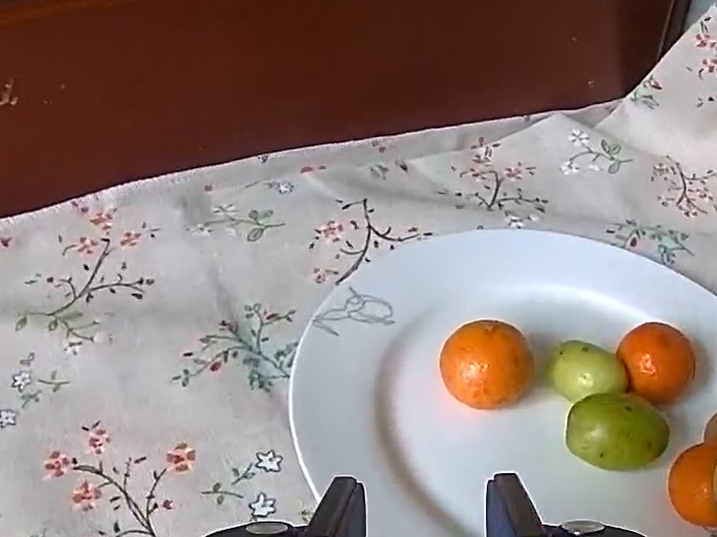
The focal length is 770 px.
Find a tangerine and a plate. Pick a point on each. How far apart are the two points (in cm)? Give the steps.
Tangerine: pixel (484, 359), depth: about 26.5 cm
Plate: pixel (376, 418), depth: about 26.4 cm
Offset across the image: about 4.3 cm
Depth offset = 26.5 - 26.4 = 0.1 cm
Straight-line distance = sqrt(offset across the image^2 + depth offset^2) = sqrt(4.3^2 + 0.1^2) = 4.3 cm
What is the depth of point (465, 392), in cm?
26.8
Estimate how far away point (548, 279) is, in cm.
33.5
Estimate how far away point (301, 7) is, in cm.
32.6
